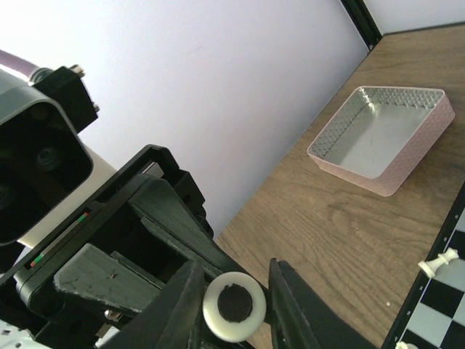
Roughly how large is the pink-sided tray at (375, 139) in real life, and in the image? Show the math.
True size ≈ 18.6 cm
Opposite edges: (344, 179), (416, 88)
Size in pixels = √((416 − 344)² + (179 − 88)²) = 116 px
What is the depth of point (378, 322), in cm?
34.5
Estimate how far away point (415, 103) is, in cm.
48.0
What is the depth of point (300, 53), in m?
0.687
